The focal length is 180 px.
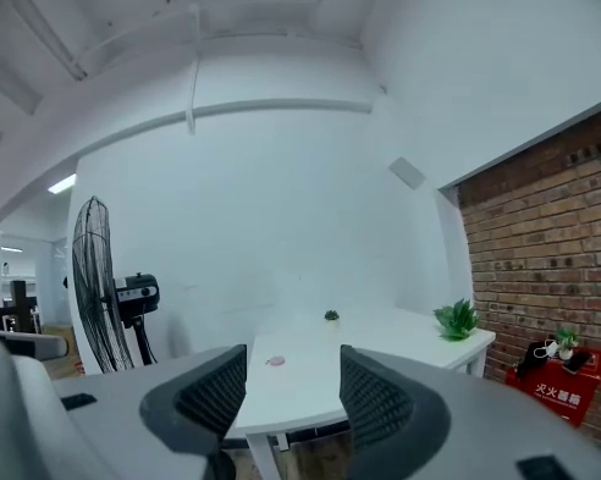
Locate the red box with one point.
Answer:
(552, 386)

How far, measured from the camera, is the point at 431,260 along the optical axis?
98.6 centimetres

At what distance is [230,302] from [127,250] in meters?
0.660

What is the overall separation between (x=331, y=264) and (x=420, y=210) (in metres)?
0.683

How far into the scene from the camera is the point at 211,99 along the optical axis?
0.951 m

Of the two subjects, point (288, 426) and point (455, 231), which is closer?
point (288, 426)

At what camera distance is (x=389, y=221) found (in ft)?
3.411

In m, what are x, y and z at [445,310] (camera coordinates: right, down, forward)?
(0.513, 0.239, 0.526)

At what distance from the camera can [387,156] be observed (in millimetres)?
1080

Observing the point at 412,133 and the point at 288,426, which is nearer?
the point at 288,426

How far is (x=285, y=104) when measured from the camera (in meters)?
1.050

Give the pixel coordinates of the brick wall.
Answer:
(577, 247)

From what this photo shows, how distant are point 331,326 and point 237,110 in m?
1.352

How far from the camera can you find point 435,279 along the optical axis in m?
0.958

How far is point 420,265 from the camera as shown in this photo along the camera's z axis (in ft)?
3.364

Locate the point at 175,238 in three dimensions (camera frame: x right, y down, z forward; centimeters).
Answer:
(-64.6, -1.6, 84.5)

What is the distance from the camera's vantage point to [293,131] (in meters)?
1.049

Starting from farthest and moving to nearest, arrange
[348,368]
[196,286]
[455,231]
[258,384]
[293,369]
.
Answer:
[455,231], [196,286], [293,369], [258,384], [348,368]

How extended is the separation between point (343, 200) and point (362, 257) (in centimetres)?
32.7
